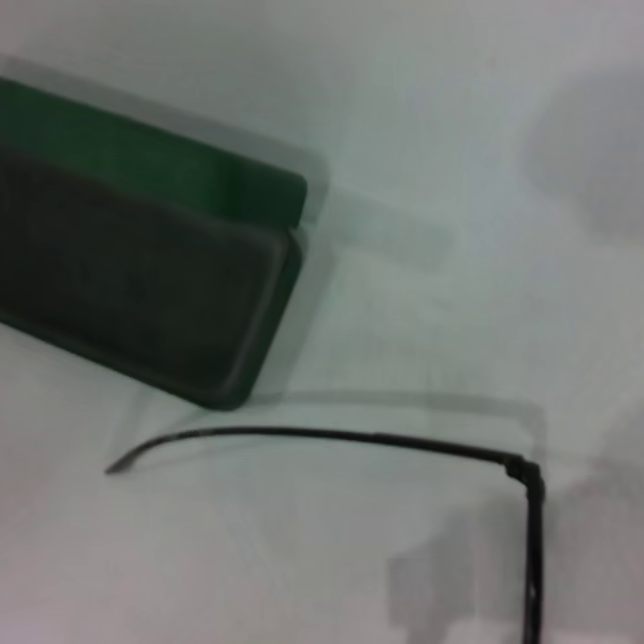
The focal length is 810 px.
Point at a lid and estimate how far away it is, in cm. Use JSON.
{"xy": [164, 168], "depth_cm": 20.6}
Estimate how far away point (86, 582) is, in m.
0.28
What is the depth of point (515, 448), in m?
0.25
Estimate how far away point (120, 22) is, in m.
0.31
